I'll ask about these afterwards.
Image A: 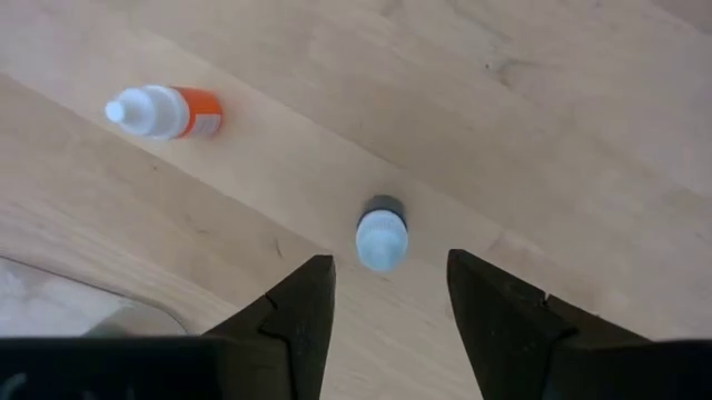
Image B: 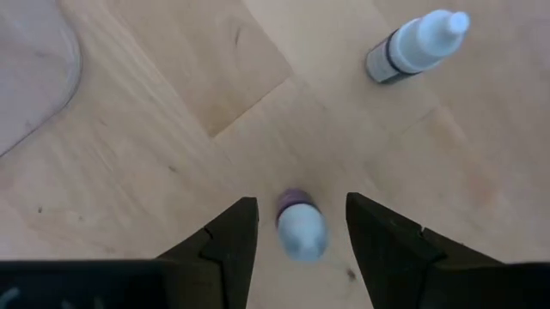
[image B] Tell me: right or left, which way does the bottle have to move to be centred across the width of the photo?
left

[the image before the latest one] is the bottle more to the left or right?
left

